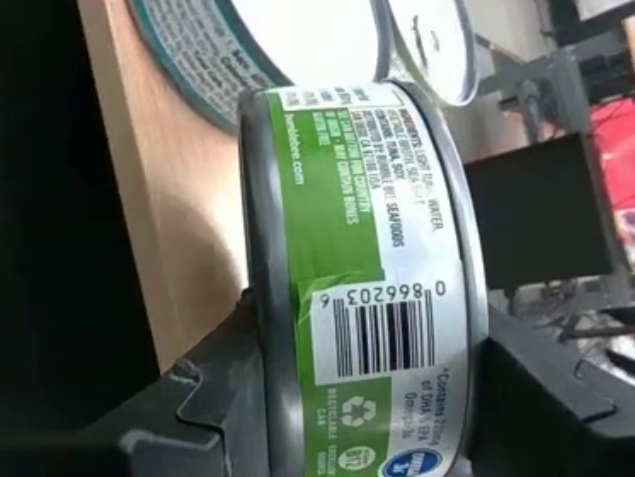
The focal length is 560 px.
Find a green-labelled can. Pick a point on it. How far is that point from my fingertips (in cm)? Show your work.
Where the fingertips would meet: at (376, 319), depth ≈ 10.9 cm
Green-labelled can: at (365, 297), depth ≈ 7.7 cm
Ahead = object depth - fingertip depth = 7.7 - 10.9 = -3.2 cm
Right of the fingertips ≈ -0.5 cm
Down from the fingertips ≈ -0.8 cm
Distance = √(ahead² + right² + down²) = √((-3.2)² + (-0.5)² + (-0.8)²) = 3.3 cm
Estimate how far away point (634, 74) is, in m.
2.485
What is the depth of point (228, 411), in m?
0.062
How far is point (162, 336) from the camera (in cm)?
14.2
